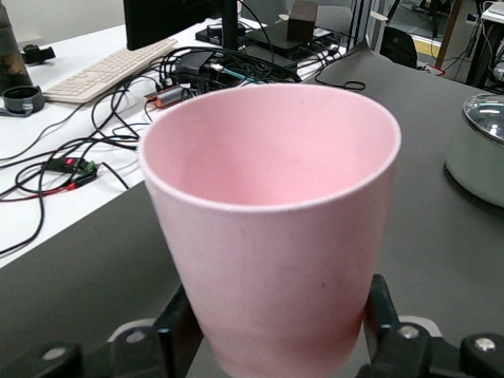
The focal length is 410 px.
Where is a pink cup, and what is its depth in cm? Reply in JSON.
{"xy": [268, 176], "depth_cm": 14.8}
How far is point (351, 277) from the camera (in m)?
0.100
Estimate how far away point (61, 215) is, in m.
0.653
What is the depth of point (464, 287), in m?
0.615
